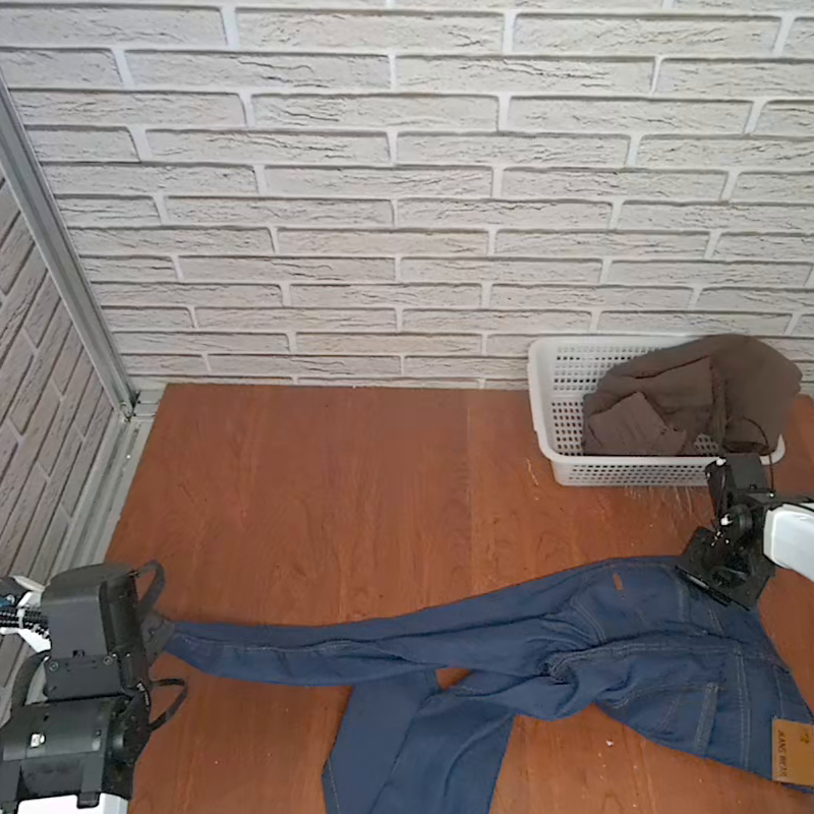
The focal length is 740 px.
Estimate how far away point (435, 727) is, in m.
0.870
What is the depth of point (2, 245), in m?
0.931
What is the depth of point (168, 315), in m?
1.154
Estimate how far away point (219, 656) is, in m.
0.779
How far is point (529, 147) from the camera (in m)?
0.950
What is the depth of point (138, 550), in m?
1.055
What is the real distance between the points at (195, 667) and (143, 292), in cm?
62.7
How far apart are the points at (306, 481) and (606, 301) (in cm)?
54.3
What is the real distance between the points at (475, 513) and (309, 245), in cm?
45.8
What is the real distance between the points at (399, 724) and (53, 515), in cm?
58.9
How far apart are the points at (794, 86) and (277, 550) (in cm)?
90.2
